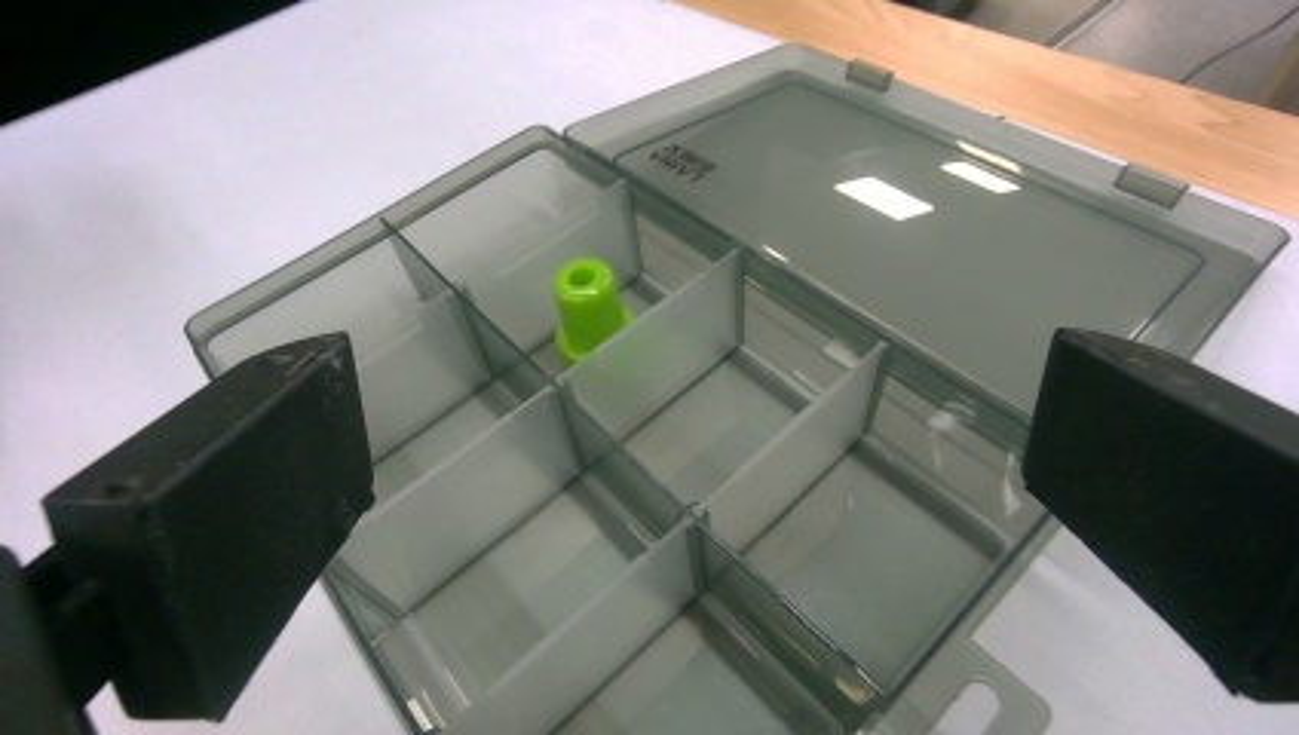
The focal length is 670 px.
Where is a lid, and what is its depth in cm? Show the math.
Pixel: (984, 237)
Edges: (652, 95), (1200, 340)
Span in the image = sqrt((1200 - 652)^2 + (340 - 95)^2) = 600 px
Actual span: about 20.6 cm
Depth = focal length * actual span / span in the image = 670 * 20.6 / 600 = 23.0 cm
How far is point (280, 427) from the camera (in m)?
0.06
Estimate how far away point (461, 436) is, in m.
0.21
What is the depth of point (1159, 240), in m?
0.22
